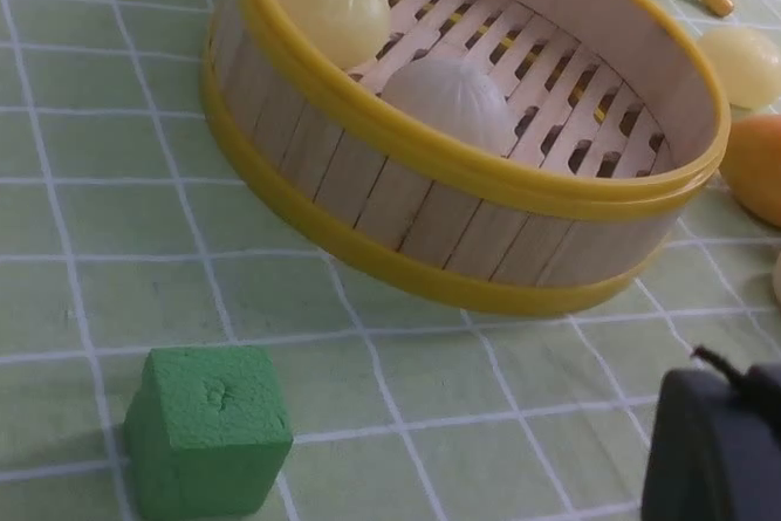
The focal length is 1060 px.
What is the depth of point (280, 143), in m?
0.390
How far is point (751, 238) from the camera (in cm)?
50.6
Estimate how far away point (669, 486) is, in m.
0.108
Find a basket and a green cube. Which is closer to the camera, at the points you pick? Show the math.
Basket: pixel (521, 232), depth ≈ 37.4 cm
Green cube: pixel (209, 437), depth ≈ 27.3 cm
Depths: 27.3 < 37.4
Closer: green cube
